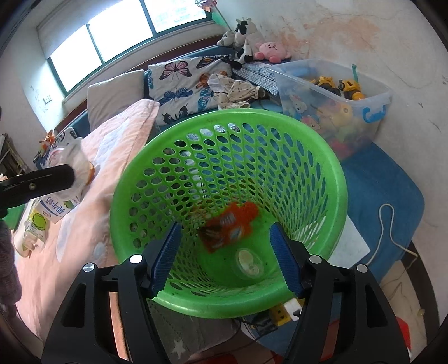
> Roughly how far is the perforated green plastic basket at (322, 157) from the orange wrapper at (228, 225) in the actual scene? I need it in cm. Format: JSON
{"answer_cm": 24.3}
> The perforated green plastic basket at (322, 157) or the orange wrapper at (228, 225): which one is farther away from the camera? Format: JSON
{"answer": "orange wrapper"}
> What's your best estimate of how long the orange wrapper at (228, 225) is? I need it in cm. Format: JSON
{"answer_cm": 14.2}
